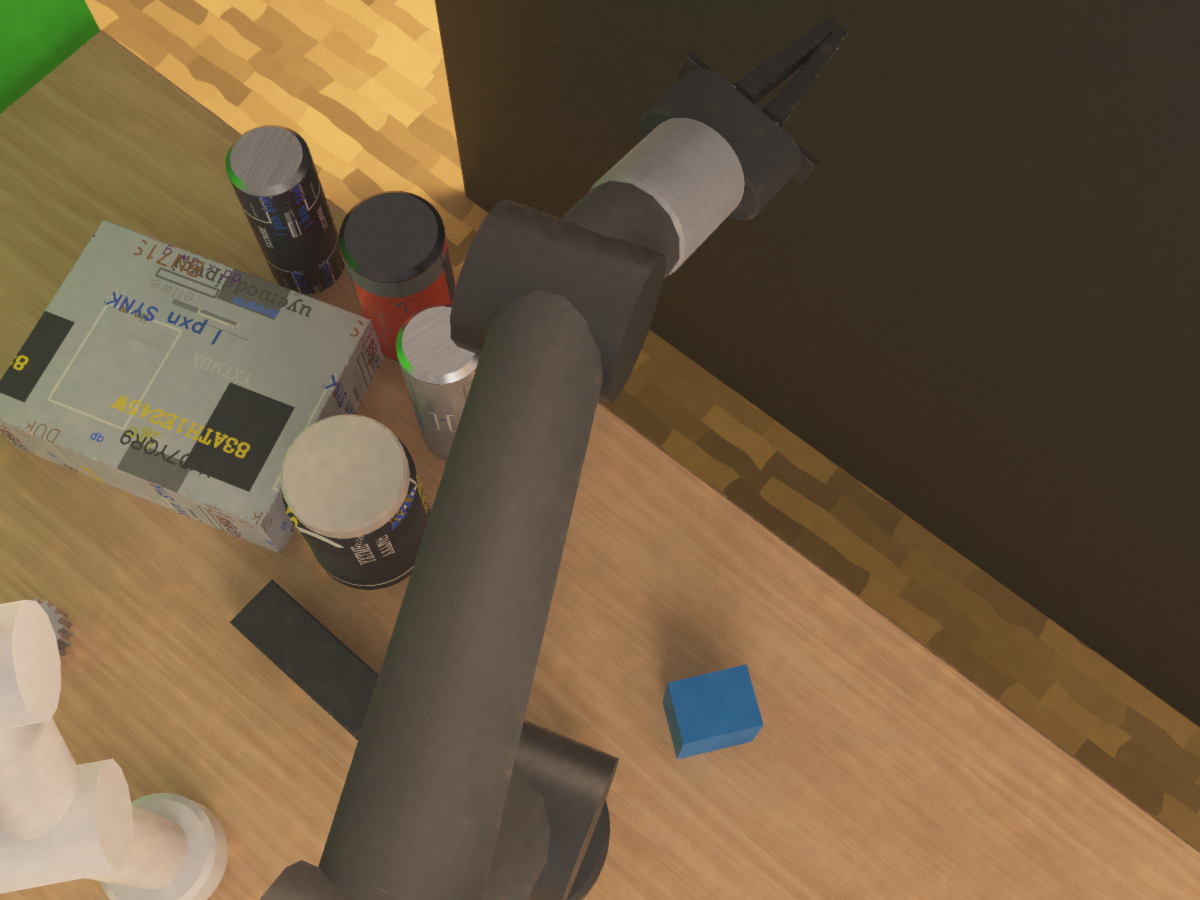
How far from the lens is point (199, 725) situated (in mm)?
805

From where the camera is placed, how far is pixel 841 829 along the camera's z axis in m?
0.785

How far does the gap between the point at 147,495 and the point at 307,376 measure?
0.134 meters

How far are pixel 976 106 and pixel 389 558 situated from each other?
54.5 centimetres

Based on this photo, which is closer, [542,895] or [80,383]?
[542,895]

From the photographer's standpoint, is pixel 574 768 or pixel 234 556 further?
pixel 234 556

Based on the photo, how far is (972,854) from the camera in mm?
780

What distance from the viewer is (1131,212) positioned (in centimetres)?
93.1

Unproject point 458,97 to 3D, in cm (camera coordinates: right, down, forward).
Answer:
(-16.7, -41.5, 151.8)

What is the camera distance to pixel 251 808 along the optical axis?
0.787m

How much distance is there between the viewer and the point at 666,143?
713 millimetres

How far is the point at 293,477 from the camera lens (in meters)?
0.744

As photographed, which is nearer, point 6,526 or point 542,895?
point 542,895

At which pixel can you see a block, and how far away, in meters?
(712, 711), 0.753 meters

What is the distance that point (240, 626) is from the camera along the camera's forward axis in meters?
0.797

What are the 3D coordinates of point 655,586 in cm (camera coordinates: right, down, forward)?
(3.6, 8.9, 84.2)

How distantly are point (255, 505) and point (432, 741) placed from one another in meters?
0.355

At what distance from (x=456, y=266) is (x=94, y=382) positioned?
89.3 cm

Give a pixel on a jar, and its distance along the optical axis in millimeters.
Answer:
[355,500], 739 millimeters
